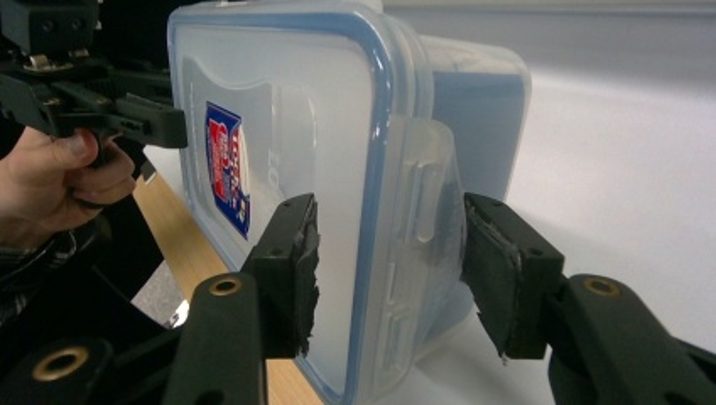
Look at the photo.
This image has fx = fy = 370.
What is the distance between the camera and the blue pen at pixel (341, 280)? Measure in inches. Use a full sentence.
I can't find the blue pen in this picture.
